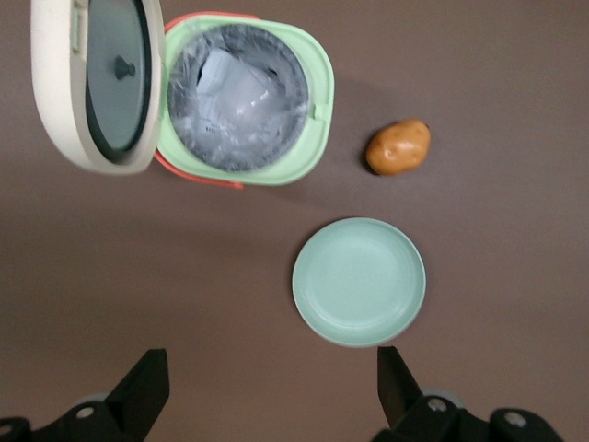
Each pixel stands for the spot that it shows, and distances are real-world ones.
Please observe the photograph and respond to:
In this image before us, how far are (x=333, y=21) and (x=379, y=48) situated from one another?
0.076 metres

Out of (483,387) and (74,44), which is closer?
(74,44)

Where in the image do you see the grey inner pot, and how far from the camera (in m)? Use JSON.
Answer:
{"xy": [240, 97], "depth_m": 0.337}

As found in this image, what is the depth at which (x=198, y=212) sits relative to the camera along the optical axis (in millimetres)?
539

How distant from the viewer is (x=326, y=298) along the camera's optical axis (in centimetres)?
54.1

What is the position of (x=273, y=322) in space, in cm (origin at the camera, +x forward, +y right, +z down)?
(55.6, -3.9, 15.9)

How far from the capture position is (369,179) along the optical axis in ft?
1.735

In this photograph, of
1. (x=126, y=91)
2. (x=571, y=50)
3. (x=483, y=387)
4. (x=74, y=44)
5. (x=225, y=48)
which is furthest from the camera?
(x=483, y=387)

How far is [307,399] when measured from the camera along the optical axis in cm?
57.1

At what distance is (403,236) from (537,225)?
20.9 centimetres

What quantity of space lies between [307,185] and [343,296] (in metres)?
0.177

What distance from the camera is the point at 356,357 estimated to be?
561 mm

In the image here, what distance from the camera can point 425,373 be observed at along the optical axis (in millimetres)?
564

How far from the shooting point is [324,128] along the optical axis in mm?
357

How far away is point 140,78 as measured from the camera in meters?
0.330

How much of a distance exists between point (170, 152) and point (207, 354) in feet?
1.146

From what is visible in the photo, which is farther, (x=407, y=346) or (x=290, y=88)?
(x=407, y=346)

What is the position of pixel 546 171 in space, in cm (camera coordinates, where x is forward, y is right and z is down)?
(52.3, 36.9, -7.4)
